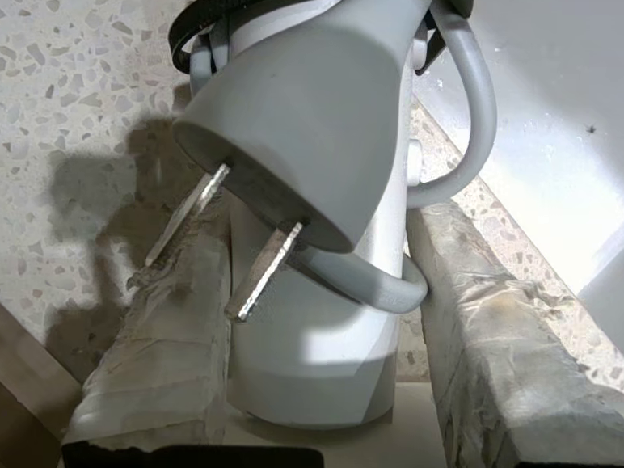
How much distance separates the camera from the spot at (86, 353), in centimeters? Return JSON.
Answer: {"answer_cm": 14.0}
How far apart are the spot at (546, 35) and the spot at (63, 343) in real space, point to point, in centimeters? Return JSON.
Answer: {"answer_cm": 31.2}
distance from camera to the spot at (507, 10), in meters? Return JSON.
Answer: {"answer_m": 0.314}
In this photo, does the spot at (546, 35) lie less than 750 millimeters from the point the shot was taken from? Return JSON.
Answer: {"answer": true}
